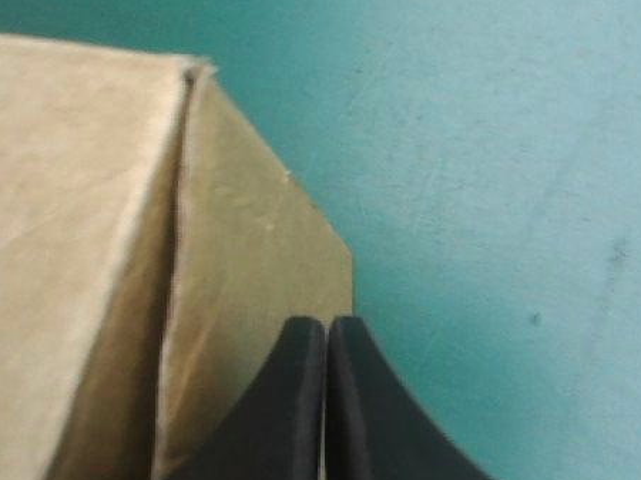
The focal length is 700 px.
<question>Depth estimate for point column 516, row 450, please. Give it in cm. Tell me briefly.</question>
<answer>The depth is 26.0 cm.</answer>
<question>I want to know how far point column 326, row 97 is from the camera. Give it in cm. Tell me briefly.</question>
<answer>Somewhere near 28.3 cm.</answer>
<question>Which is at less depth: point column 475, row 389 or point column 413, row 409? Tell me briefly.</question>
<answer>That would be point column 413, row 409.</answer>
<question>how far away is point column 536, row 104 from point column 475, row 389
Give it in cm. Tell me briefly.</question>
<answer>Best guess: 11.0 cm.</answer>
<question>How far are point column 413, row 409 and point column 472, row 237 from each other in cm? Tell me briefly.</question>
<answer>18.5 cm or so.</answer>
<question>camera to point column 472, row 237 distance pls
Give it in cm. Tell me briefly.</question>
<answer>The depth is 26.9 cm.</answer>
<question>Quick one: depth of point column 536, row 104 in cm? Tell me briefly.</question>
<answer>Roughly 26.8 cm.</answer>
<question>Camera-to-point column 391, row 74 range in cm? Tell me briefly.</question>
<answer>Point column 391, row 74 sits about 27.9 cm away.</answer>
